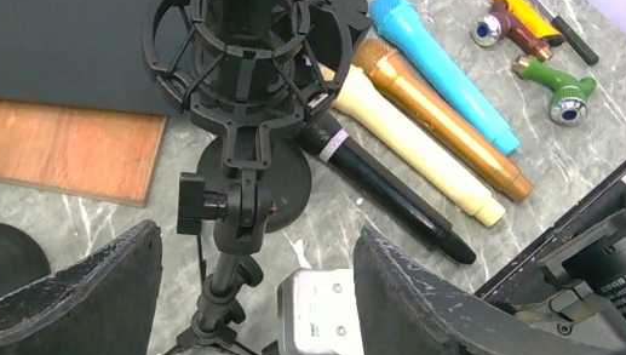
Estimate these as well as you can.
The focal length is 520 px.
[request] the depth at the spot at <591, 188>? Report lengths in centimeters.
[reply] 60.4
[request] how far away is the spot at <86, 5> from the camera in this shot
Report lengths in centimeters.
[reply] 41.0
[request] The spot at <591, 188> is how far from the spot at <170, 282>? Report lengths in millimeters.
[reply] 470
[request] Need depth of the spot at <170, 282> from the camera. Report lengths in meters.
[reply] 0.438
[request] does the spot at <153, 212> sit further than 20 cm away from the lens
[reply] yes
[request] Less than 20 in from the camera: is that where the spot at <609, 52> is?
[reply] no
